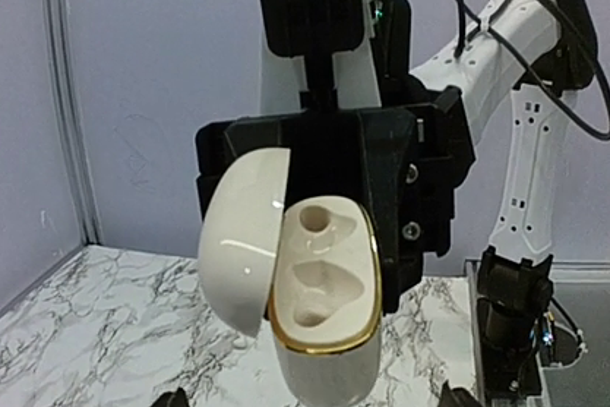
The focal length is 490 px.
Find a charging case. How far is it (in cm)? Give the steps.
Pixel: (302, 265)
Endpoints: (218, 186), (379, 356)
Span in pixels = √((379 − 218)² + (356 − 186)²) = 234 px
Actual span ≈ 4.8 cm
Depth = focal length × actual span / span in pixels = 490 × 4.8 / 234 = 10.1 cm
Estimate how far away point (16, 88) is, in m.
0.747
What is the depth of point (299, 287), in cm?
9.7
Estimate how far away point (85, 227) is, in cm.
93.7
